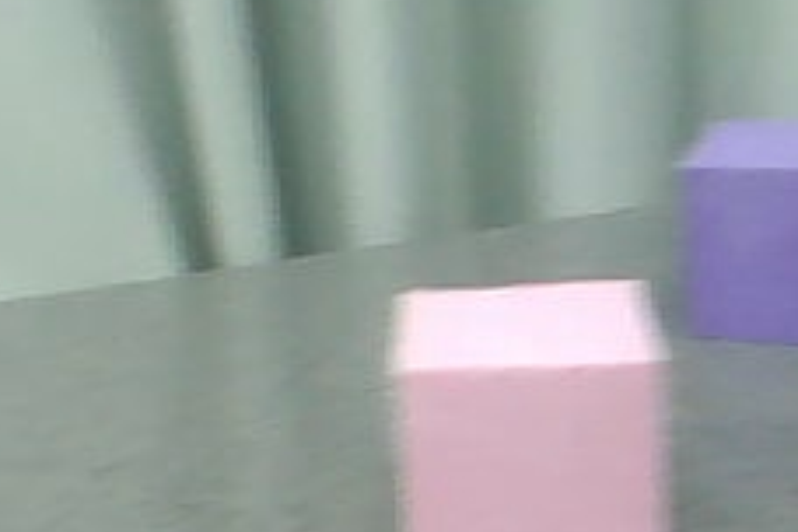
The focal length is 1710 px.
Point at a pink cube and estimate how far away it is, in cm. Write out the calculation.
Pixel: (530, 386)
Endpoints: (401, 434), (667, 429)
Size in pixels = √((667 - 401)² + (434 - 429)²) = 266 px
Actual size ≈ 6.3 cm
Depth = focal length · actual size / size in pixels = 1710 · 6.3 / 266 = 40.5 cm
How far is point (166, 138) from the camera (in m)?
0.707
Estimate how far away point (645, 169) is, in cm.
73.7
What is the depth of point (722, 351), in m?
0.562
